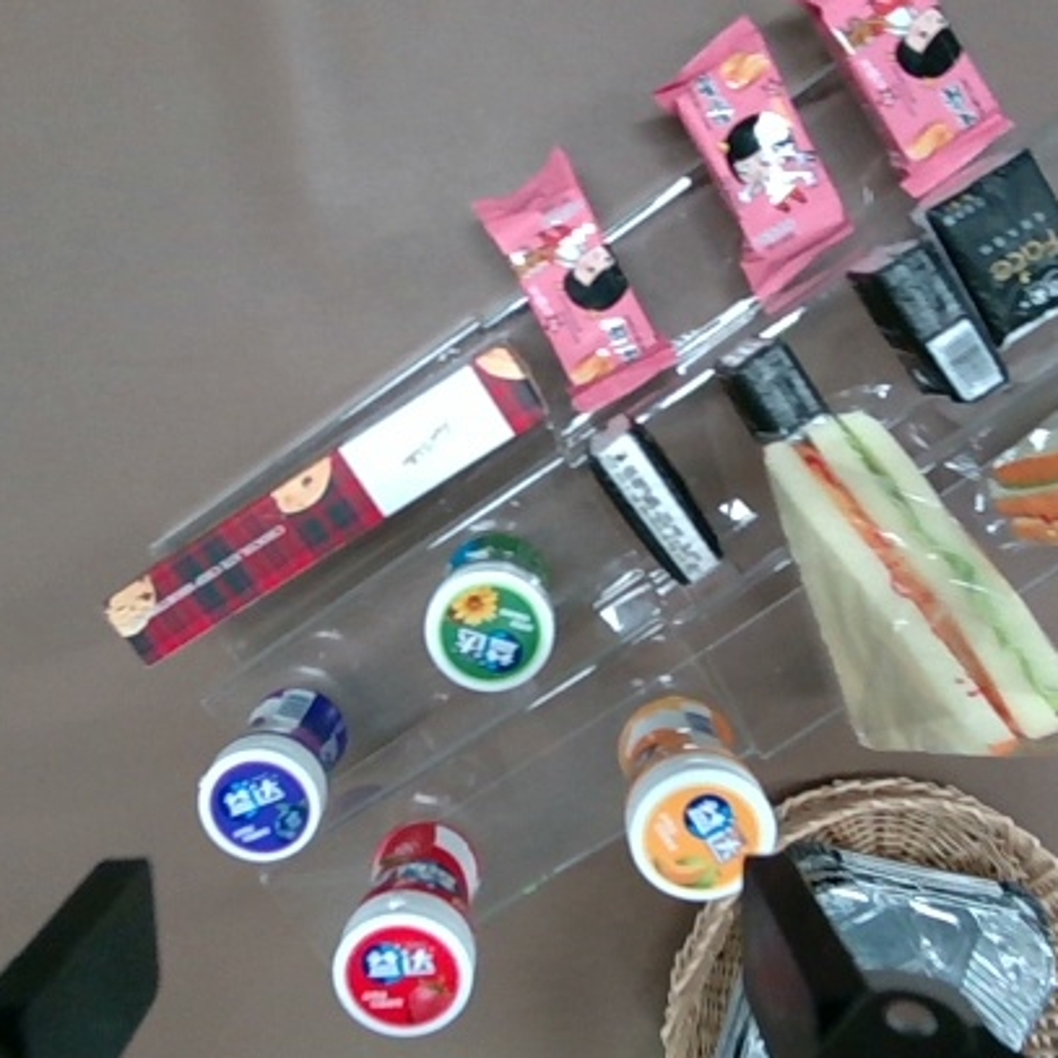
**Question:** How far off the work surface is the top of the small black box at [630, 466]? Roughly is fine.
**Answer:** 145 mm

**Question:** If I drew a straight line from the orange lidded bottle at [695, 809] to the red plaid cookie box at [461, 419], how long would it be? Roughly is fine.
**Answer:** 205 mm

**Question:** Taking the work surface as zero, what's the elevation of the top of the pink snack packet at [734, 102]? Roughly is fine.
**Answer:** 68 mm

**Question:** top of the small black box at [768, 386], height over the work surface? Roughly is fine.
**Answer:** 145 mm

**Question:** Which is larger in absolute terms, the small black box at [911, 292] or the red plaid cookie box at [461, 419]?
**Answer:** the red plaid cookie box

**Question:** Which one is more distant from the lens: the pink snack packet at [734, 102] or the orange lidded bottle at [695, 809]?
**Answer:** the pink snack packet

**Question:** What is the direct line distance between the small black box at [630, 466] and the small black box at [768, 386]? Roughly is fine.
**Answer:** 68 mm

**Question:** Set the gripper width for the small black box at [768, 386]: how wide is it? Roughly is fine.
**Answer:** 32 mm

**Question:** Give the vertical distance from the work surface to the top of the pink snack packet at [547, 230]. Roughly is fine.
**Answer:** 66 mm

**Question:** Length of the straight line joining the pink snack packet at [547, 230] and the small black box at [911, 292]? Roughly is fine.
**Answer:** 176 mm

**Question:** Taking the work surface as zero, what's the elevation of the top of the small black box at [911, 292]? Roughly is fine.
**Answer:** 146 mm

